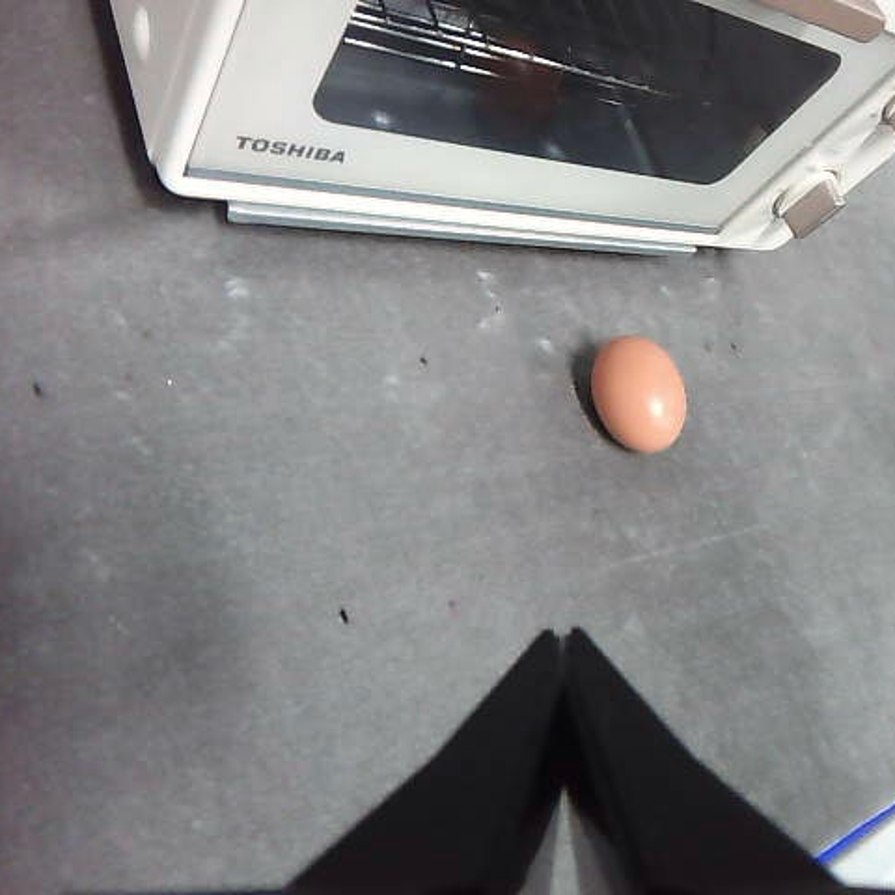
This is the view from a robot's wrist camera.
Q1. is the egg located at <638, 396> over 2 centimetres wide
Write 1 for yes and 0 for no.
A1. 1

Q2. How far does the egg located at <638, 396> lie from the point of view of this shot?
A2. 40.2 centimetres.

